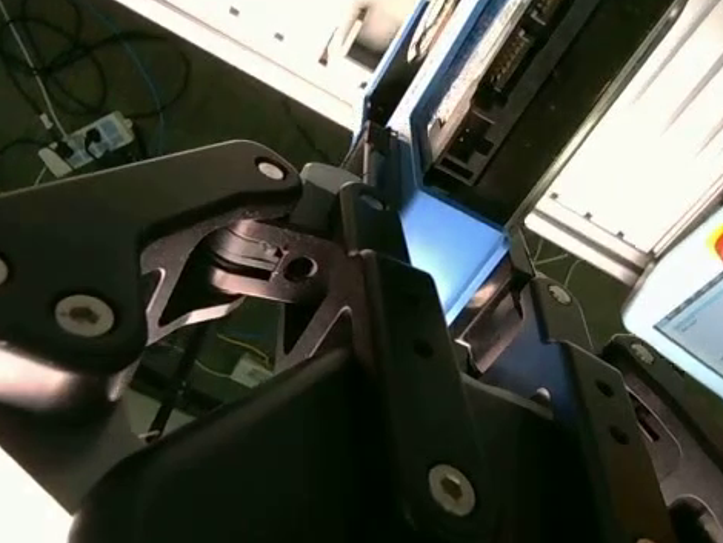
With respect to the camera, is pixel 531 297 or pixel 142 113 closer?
pixel 531 297

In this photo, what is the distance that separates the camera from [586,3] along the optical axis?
0.109 meters

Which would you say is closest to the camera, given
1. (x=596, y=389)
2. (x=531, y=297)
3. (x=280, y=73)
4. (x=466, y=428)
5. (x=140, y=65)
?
(x=466, y=428)

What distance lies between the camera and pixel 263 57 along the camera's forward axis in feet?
1.626

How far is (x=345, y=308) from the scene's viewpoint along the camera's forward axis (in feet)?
0.315

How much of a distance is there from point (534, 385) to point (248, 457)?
57 mm

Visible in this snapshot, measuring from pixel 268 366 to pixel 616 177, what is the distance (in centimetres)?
139.6

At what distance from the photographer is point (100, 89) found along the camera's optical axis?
1371 mm

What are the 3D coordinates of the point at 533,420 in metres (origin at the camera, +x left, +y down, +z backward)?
(-0.026, 0.023, -0.092)

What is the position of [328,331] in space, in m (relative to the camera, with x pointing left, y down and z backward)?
(0.005, 0.010, -0.099)

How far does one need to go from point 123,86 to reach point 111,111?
0.223 ft

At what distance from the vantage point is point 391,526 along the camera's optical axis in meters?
0.063

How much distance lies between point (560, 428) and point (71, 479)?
0.217 feet

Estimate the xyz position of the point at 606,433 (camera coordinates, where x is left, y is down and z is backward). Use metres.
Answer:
(-0.036, 0.023, -0.088)

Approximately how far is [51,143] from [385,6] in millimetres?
1247

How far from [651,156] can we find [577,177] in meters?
0.065

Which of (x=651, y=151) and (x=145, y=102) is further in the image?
(x=145, y=102)

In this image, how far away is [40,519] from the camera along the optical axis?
64 mm

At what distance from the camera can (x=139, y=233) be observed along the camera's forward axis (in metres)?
0.083

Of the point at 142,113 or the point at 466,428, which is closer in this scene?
the point at 466,428

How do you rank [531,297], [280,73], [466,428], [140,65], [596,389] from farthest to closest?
[140,65]
[280,73]
[531,297]
[596,389]
[466,428]

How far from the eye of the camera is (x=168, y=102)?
137.8 cm

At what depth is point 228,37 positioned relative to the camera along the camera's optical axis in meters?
0.489
